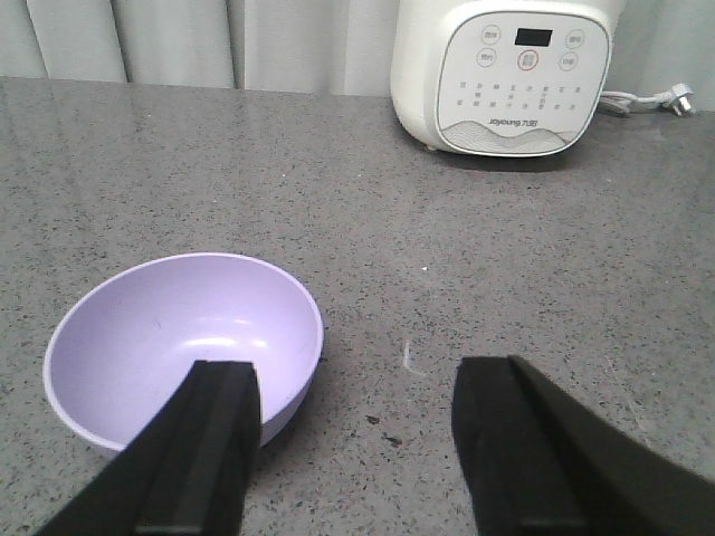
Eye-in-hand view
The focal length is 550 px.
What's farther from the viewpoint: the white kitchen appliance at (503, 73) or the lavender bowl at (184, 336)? The white kitchen appliance
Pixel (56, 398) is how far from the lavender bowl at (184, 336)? 9.2 centimetres
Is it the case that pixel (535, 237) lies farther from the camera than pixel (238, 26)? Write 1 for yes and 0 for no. 0
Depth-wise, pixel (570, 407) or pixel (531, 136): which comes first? Pixel (570, 407)
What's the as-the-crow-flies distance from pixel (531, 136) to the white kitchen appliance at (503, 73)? 7.0 centimetres
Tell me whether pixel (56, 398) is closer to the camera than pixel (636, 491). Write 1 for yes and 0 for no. 0
